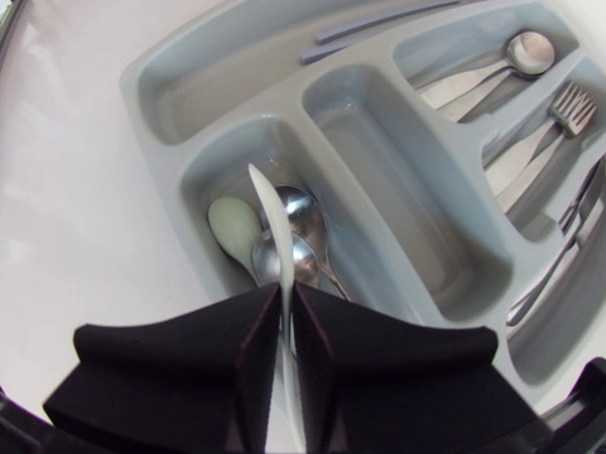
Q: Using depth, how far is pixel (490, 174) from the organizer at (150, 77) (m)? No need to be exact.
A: About 0.21 metres
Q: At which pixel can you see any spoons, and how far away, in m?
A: (304, 221), 0.12 metres
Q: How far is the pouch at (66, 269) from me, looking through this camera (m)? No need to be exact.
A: Not found
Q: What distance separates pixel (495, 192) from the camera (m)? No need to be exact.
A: About 0.14 metres
